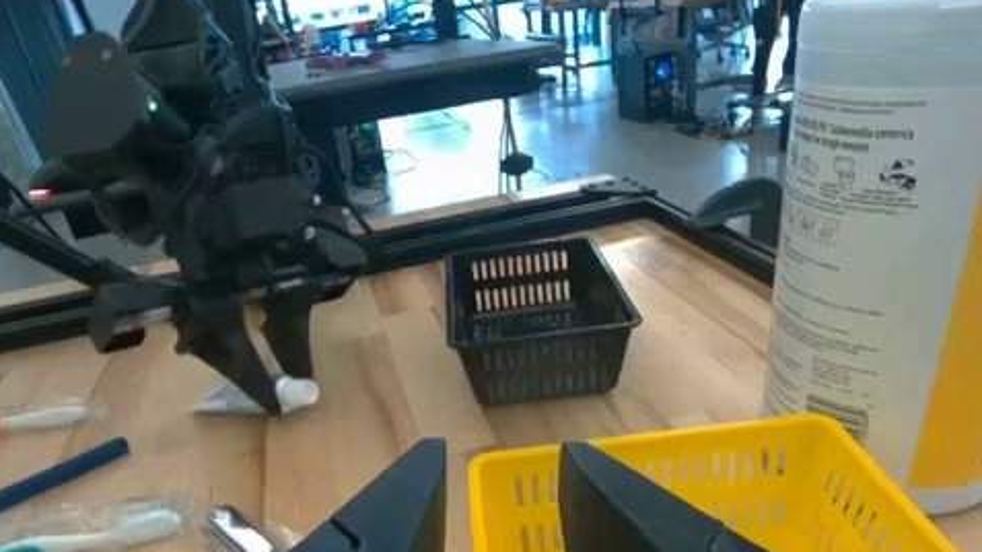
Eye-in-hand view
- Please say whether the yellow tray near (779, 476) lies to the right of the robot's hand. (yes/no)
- yes
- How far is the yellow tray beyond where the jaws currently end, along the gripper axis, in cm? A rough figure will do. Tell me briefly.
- About 15 centimeters along the axis.
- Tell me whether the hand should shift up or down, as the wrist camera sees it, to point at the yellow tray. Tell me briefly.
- Down, in its own frame.
